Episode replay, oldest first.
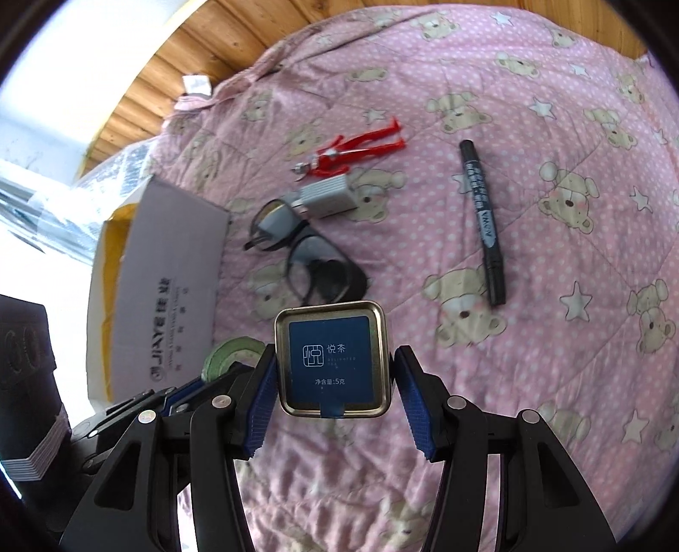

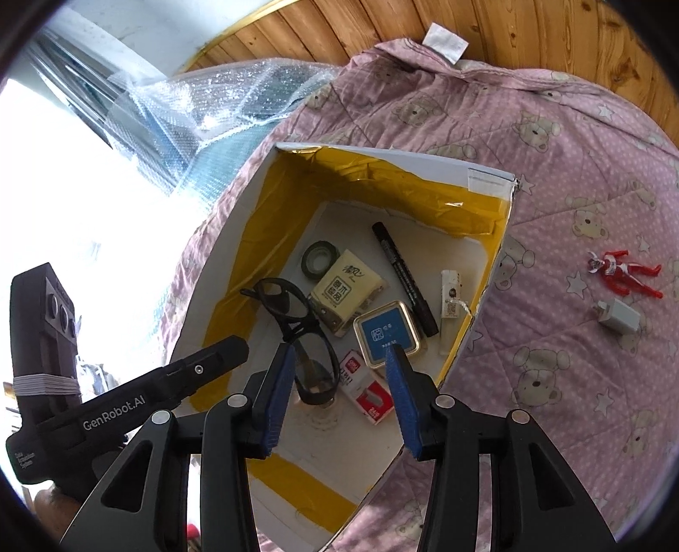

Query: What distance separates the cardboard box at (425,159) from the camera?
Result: 6.4 inches
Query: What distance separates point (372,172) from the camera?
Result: 8.5 inches
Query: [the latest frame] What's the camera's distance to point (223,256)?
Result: 9.5 inches
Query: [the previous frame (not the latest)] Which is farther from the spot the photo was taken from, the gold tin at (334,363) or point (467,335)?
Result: point (467,335)
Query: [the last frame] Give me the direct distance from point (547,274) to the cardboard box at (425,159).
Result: 6.7 inches
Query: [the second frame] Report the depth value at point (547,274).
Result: 7.9 inches
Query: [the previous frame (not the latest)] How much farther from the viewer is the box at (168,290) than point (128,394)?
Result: 2.2 inches
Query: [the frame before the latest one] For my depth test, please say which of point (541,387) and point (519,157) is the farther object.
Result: point (519,157)
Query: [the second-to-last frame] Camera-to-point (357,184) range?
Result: 9.1 inches
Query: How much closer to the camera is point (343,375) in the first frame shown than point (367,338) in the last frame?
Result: 4.6 inches
